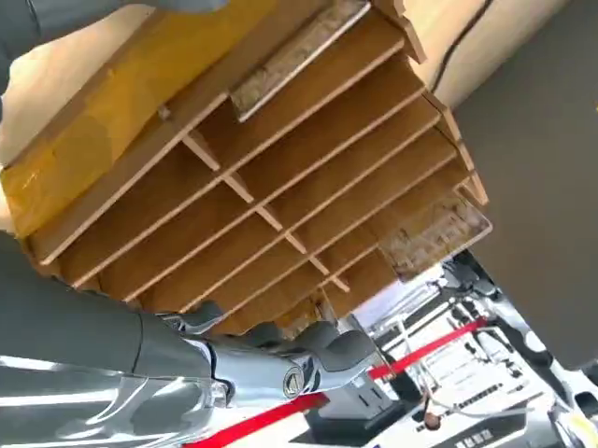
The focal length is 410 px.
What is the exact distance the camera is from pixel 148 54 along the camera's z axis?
0.20 meters

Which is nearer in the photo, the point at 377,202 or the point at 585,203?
the point at 377,202

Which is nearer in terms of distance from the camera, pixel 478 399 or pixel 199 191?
pixel 199 191

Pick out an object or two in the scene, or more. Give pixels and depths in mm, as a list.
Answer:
- card (297, 55): 159 mm

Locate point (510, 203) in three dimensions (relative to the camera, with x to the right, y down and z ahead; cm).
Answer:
(18.5, -1.8, 36.9)

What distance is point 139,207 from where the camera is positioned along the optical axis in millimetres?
205

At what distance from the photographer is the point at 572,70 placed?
363 millimetres

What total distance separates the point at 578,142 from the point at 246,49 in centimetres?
30.1

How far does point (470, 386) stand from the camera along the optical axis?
5.50 meters

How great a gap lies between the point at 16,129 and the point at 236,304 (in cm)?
16.0

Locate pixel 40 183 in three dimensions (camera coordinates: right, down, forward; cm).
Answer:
(-13.7, -2.2, 20.4)

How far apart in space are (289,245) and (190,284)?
64 mm

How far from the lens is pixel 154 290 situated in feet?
0.80

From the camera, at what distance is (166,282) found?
242mm

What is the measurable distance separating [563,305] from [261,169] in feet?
0.86

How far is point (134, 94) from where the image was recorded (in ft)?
0.64

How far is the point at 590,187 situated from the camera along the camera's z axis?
0.33 m

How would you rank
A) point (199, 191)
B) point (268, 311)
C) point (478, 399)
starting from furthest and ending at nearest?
point (478, 399) → point (268, 311) → point (199, 191)
